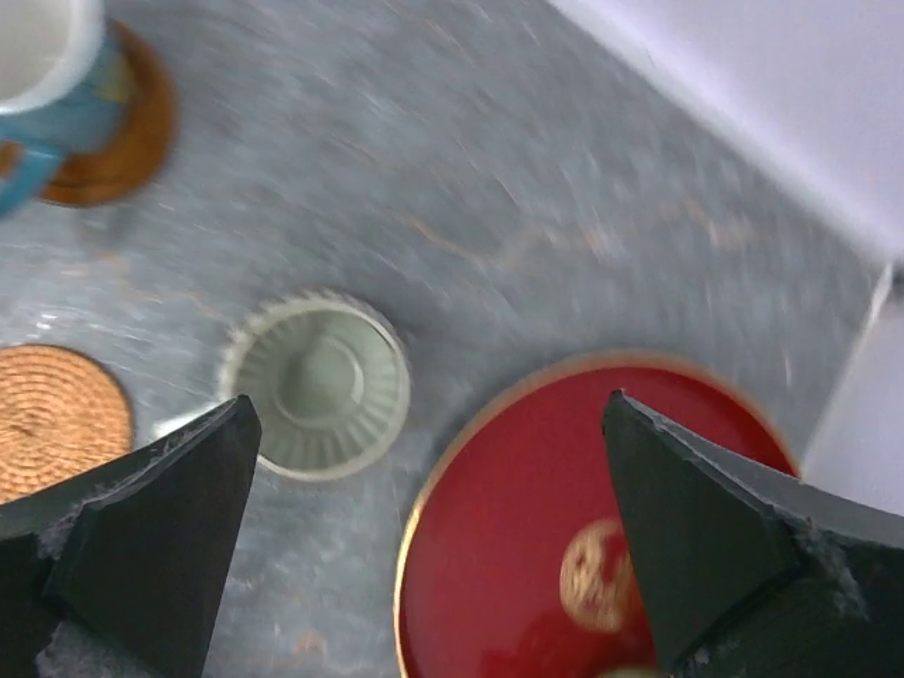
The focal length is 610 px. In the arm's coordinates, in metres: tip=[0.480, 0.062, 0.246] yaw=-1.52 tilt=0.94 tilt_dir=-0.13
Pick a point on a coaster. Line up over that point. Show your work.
Coaster: pixel (33, 413)
Where the gripper would land: (344, 378)
Error right in the picture ≈ -0.170 m
Error up in the picture ≈ -0.017 m
Picture right, in the arm's axes = (cos(yaw), sin(yaw)) = (cos(-1.52), sin(-1.52)) = (0.051, -0.999)
Picture up, in the arm's axes = (-sin(yaw), cos(yaw)) = (0.999, 0.051)
Move = error right * picture right + error up * picture up = -0.170 * (0.051, -0.999) + (-0.017) * (0.999, 0.051) = (-0.026, 0.169) m
Target = tip + move = (0.480, 0.062) + (-0.026, 0.169) = (0.454, 0.231) m
Length of the move = sqrt((-0.026)^2 + 0.169^2) = 0.171 m
Already lined up (within 0.02 m)? 0.171 >= 0.02, so no
